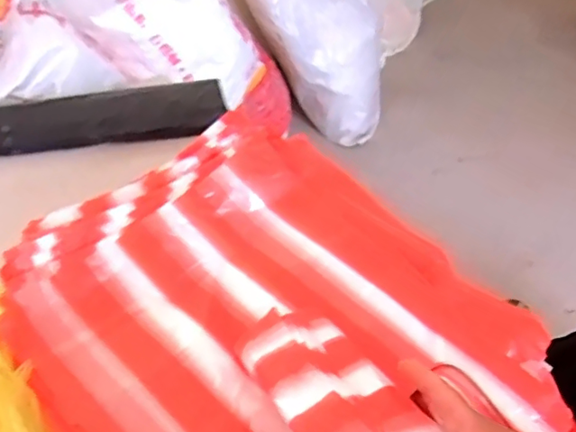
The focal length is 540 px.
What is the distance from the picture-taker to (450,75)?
1818 millimetres

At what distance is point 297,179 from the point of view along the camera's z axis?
0.650m

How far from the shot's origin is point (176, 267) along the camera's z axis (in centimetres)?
59.4

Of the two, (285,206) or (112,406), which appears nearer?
(112,406)

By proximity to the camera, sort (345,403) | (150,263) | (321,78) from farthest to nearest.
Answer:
(321,78)
(150,263)
(345,403)

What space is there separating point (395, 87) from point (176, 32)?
84.1 cm

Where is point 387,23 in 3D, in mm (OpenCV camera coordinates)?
(320, -583, 1758)

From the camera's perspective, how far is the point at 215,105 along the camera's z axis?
0.892m

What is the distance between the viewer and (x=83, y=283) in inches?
22.07

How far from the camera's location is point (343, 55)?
1.407 meters

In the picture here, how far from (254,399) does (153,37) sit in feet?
2.828

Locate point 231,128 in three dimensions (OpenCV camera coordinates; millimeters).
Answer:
(-63, -101, 701)

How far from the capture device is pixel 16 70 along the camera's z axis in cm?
98.8

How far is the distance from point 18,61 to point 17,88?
0.135 feet

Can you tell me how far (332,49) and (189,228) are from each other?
912 millimetres

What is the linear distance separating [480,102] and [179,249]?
147.8 centimetres

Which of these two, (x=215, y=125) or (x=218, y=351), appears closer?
(x=218, y=351)

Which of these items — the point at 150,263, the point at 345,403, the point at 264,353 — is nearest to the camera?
the point at 345,403

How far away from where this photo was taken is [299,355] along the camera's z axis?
0.434 m

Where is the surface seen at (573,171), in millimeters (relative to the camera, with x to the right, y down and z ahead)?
(833, -131, 1496)

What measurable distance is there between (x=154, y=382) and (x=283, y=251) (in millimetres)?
189

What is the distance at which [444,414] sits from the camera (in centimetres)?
36.9

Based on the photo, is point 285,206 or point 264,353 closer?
point 264,353
